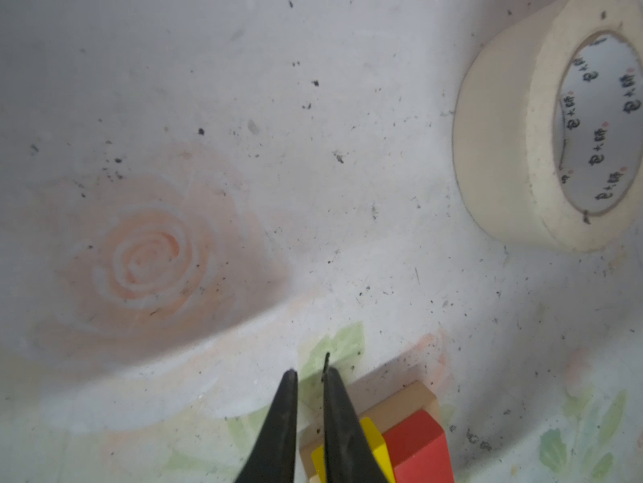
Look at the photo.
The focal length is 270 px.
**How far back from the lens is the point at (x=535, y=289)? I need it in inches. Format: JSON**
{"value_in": 7.5}

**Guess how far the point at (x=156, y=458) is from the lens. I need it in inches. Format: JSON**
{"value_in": 4.4}

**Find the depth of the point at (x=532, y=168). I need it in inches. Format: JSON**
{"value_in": 4.7}

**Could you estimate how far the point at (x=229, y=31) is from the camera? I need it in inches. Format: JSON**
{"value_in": 3.9}

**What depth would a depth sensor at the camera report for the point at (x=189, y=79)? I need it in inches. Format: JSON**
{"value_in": 3.8}

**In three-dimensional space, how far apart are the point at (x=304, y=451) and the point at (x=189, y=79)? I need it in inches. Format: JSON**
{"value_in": 6.4}

